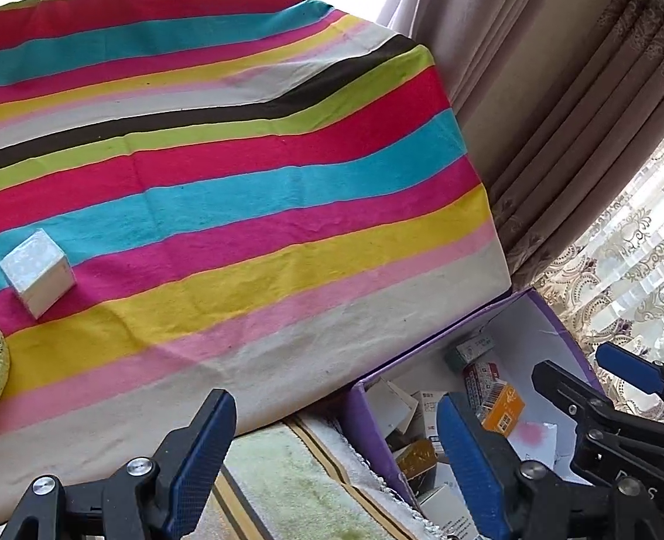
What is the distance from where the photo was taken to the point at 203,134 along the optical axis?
376 millimetres

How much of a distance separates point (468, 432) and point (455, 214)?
1.214 feet

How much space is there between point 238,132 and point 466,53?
332mm

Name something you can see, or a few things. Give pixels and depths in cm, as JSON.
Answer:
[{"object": "striped tabletop", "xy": [201, 199], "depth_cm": 30.9}, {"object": "small white box", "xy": [38, 272], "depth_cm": 17.6}]

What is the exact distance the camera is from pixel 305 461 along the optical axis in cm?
17.8

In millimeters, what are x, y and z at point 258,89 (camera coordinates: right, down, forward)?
(-106, -264, 472)

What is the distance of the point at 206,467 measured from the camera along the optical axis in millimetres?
83

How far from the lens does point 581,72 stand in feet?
2.212

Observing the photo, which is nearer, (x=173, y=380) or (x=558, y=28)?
(x=173, y=380)

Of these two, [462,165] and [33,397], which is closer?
[33,397]

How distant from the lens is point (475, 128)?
0.777m

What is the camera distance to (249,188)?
34.0cm

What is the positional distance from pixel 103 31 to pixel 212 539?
2.033ft

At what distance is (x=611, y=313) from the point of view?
2.785 feet

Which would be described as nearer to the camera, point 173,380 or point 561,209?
point 173,380

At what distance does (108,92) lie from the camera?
0.382m

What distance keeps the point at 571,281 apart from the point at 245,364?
3.676 feet

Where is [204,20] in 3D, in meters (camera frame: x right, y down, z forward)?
(-0.209, -0.416, 0.466)
